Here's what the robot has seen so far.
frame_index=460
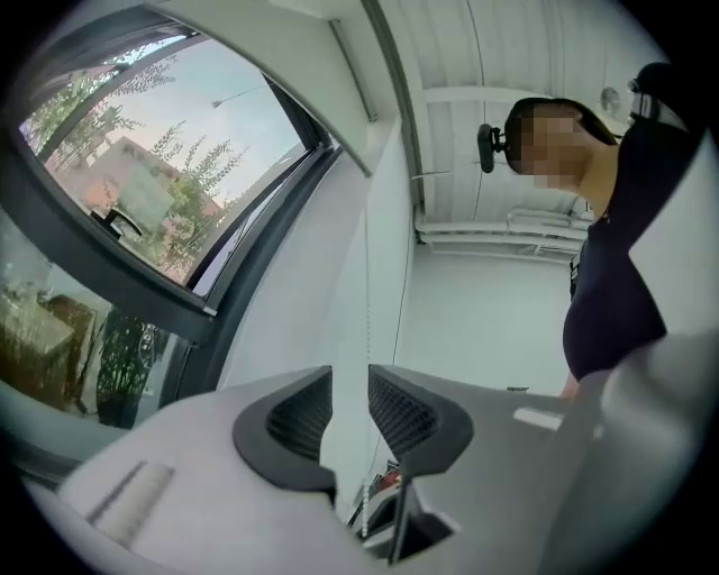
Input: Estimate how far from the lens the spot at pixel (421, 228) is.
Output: Approx. 168.6 centimeters.
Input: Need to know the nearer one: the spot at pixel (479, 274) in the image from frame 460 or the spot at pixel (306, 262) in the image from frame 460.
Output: The spot at pixel (306, 262) in the image from frame 460.
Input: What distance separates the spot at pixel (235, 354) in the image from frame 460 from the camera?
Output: Approx. 30.5 centimeters.
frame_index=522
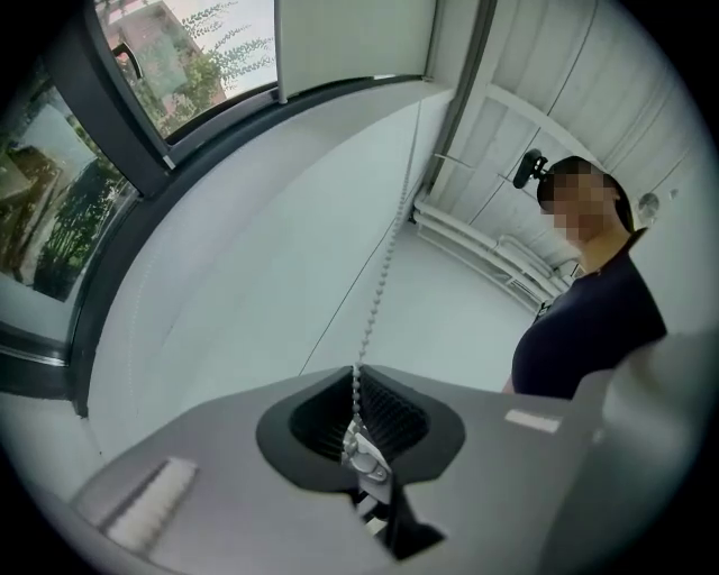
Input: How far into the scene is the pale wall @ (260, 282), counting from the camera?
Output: Approx. 26.5 centimeters.
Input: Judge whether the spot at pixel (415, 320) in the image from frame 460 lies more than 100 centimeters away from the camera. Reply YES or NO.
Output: YES.
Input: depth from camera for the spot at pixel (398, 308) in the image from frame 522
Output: Approx. 169.2 centimeters.
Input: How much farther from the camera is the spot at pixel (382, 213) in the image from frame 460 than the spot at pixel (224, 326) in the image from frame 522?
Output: 31.6 centimeters.
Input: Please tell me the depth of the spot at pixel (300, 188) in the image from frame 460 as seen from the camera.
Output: Approx. 52.0 centimeters.
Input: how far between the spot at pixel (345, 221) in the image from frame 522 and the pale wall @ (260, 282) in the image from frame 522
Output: Approx. 27.8 centimeters.
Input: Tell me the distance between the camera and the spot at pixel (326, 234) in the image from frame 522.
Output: Approx. 38.7 centimeters.
